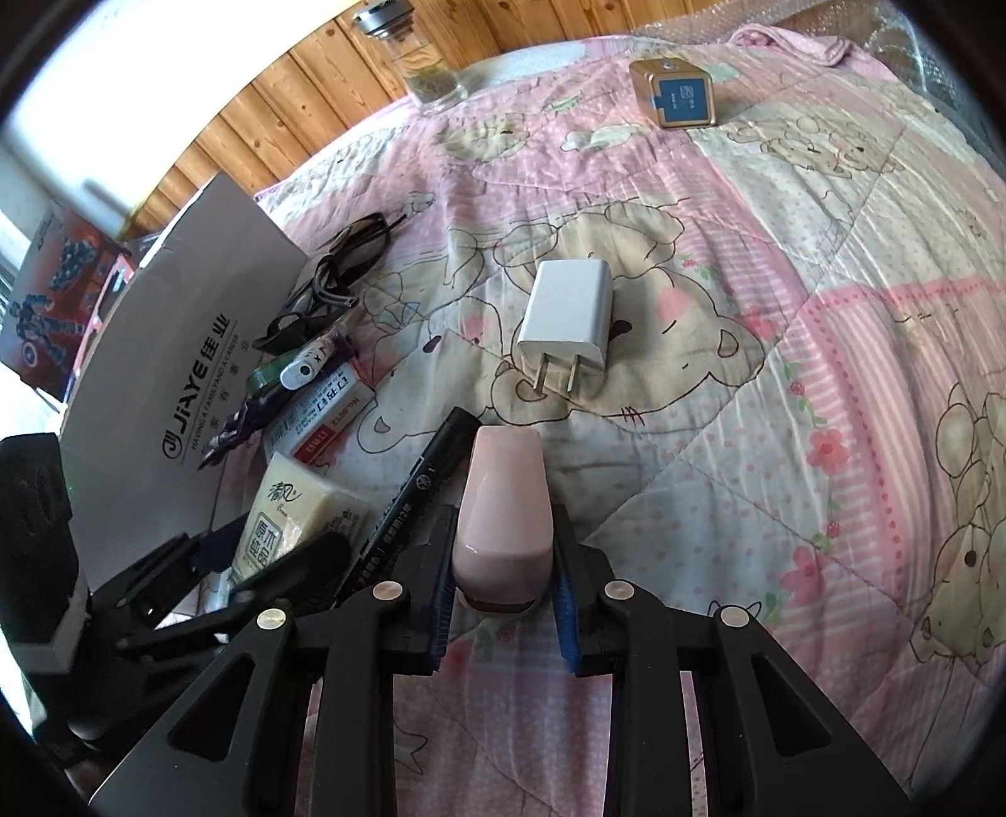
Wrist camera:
### Tearing strips off a print of this image starting at its top, which of the white charger or the pink stapler is torn away first?
the white charger

### Sweeping your eyes across from the left edge, would the white box at pixel (176, 352) be seen after or before the midpoint?
before

